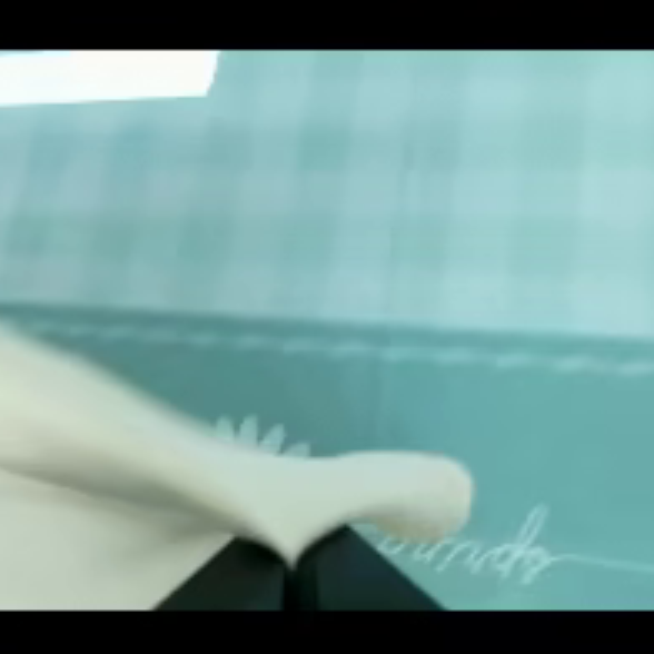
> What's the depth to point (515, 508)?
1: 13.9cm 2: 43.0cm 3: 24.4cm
2
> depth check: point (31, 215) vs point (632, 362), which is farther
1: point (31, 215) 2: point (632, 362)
1
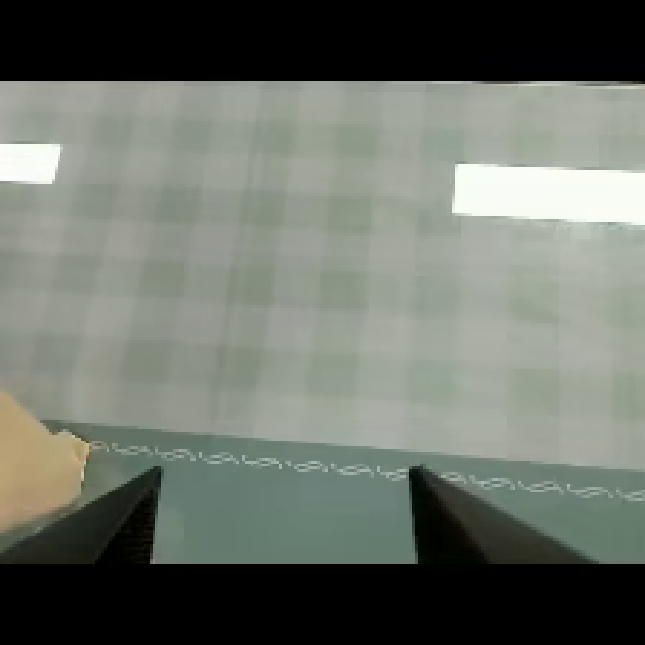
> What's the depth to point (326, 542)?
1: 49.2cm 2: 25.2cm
1
